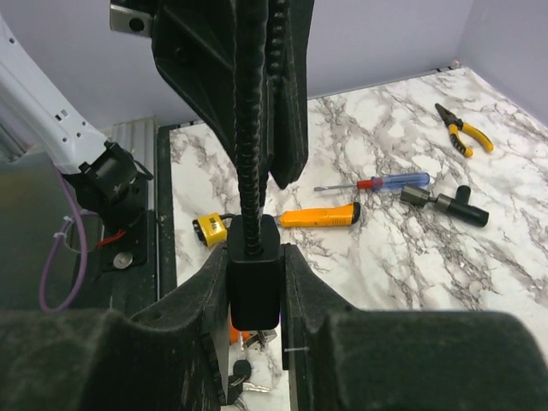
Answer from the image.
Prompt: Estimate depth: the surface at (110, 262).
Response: about 51.4 cm

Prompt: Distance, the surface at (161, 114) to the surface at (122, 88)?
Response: about 9.7 cm

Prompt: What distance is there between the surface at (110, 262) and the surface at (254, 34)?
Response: about 53.1 cm

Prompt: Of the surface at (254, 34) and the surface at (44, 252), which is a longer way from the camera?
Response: the surface at (44, 252)

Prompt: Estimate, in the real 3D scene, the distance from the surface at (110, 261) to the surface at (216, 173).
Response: about 23.5 cm

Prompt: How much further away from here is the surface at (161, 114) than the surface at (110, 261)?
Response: about 24.8 cm

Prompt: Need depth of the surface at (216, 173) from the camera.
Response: about 62.9 cm

